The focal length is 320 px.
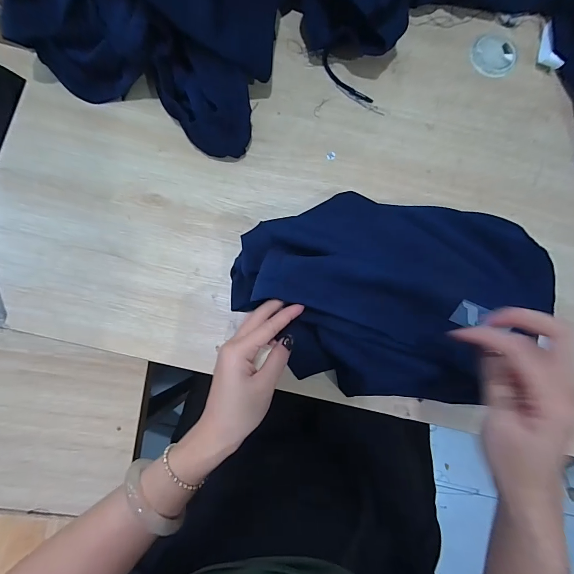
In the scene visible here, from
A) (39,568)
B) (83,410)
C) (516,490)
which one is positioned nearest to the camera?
(516,490)

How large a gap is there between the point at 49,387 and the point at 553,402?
518 mm

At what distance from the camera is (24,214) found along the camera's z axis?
1.303 feet

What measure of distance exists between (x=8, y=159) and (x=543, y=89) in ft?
2.319

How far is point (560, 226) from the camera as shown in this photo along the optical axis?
40.8 cm

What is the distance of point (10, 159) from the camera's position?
0.404 metres

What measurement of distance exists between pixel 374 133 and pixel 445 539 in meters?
0.678

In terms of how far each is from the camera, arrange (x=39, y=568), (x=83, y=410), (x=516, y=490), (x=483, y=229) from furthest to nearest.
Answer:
(x=83, y=410) > (x=483, y=229) > (x=39, y=568) > (x=516, y=490)

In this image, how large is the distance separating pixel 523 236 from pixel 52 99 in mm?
603

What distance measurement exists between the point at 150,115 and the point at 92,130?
3.05 inches

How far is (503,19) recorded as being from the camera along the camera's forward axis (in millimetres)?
445

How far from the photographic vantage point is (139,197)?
1.316 ft

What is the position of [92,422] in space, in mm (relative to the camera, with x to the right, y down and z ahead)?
(-244, 171, 403)

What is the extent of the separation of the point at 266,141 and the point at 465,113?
0.271m

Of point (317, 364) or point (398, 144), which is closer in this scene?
point (317, 364)

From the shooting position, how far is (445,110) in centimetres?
43.1

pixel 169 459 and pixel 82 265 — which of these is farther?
pixel 82 265

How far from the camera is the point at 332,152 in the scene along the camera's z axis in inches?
16.43

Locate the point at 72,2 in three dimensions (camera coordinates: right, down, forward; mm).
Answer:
(-226, -299, 338)

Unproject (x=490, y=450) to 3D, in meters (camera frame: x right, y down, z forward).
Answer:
(0.155, 0.124, 0.244)

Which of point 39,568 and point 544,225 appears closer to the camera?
point 39,568

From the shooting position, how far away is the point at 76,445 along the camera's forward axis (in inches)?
15.75

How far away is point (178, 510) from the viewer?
0.278 meters
